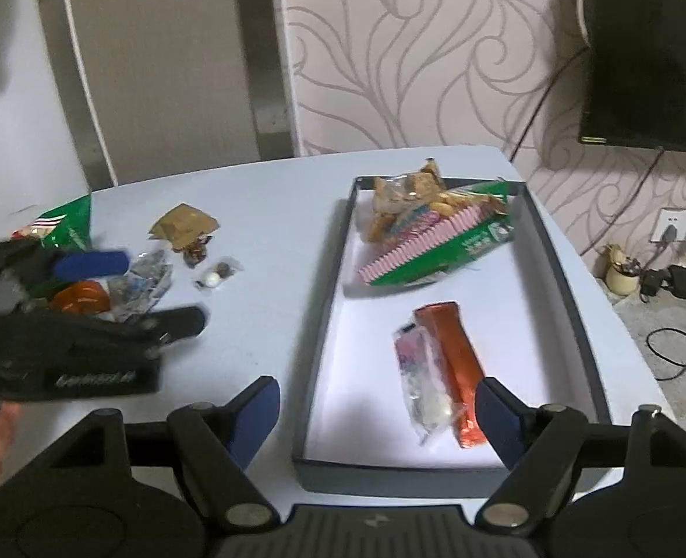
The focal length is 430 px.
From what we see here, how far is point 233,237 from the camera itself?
1.447 ft

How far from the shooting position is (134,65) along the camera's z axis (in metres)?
0.555

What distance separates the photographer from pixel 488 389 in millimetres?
118

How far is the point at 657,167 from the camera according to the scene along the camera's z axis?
0.679 metres

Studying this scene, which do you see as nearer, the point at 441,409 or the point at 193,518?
the point at 193,518

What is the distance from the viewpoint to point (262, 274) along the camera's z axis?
1.271 feet

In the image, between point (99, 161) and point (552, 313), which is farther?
point (99, 161)

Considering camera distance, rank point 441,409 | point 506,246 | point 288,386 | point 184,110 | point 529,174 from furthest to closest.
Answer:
1. point 529,174
2. point 184,110
3. point 506,246
4. point 288,386
5. point 441,409

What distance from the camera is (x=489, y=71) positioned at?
60.4 cm

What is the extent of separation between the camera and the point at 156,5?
0.497 m

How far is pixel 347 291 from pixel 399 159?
0.264 meters

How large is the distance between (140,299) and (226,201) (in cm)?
18.9

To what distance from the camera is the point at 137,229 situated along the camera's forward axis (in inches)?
18.95

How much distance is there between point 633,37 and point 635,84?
7.9cm

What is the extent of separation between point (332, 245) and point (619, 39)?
1.707ft

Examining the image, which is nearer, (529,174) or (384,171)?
(384,171)

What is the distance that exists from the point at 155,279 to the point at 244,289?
88 millimetres

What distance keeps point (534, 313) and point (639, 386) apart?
0.101 metres

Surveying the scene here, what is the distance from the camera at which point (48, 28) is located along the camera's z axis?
19.15 inches

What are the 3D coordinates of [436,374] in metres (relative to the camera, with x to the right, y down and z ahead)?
(0.059, 0.060, 0.268)

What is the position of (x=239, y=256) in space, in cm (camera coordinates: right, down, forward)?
(-10.1, -2.2, 41.5)

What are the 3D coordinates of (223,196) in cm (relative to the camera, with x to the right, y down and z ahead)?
(-14.7, -10.1, 51.6)

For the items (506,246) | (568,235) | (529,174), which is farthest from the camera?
(568,235)
